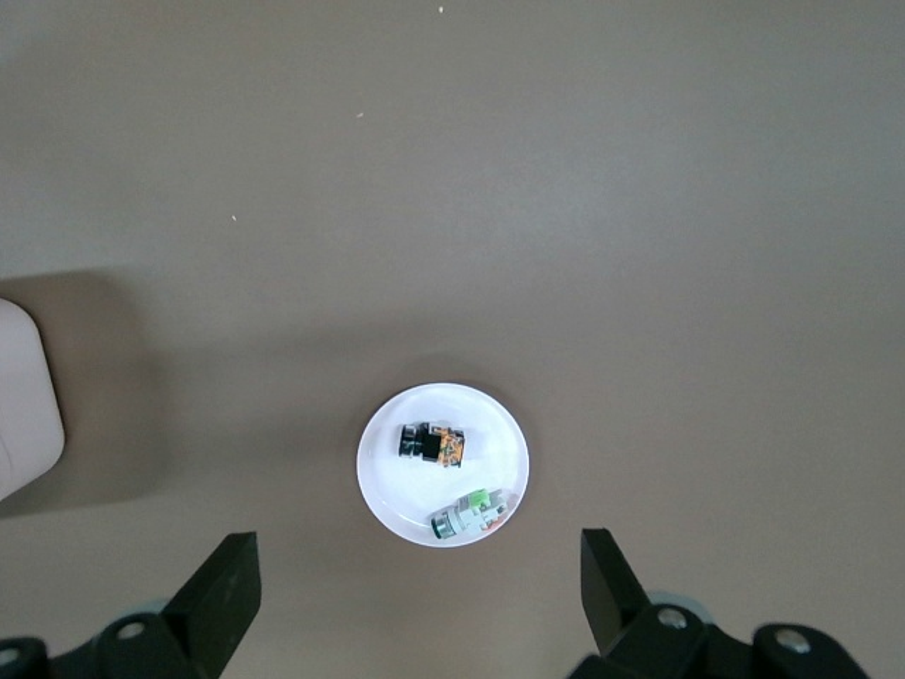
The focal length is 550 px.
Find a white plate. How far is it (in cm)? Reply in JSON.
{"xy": [403, 488], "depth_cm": 59.6}
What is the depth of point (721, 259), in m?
0.566
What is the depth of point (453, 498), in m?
0.597
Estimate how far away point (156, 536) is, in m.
0.612
